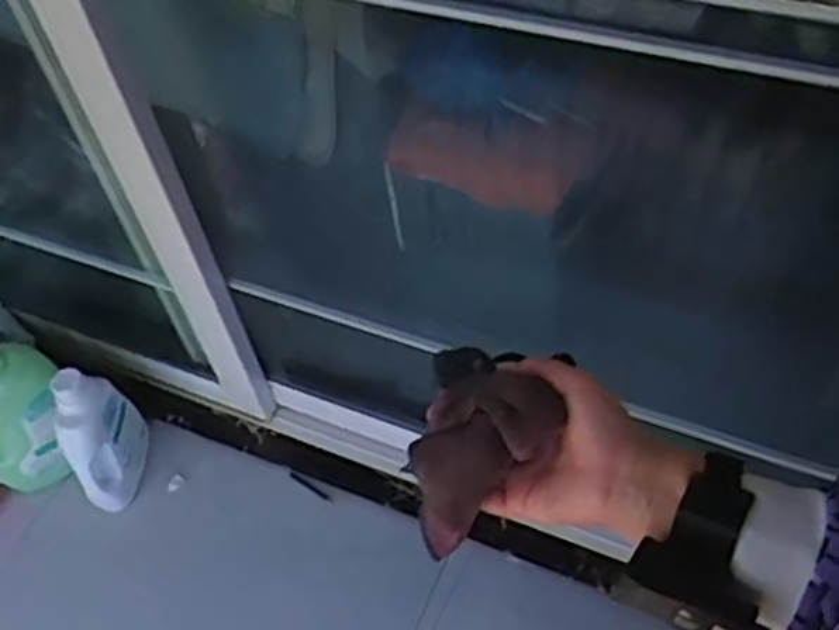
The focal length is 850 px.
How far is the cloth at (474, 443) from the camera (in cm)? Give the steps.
Endpoints: (460, 347), (440, 560)
Real span ~ 14.0 cm
Apparent span = sqrt((460 - 440)**2 + (560 - 347)**2) = 214 px
Depth = focal length * real span / apparent span = 850 * 14.0 / 214 = 55.6 cm
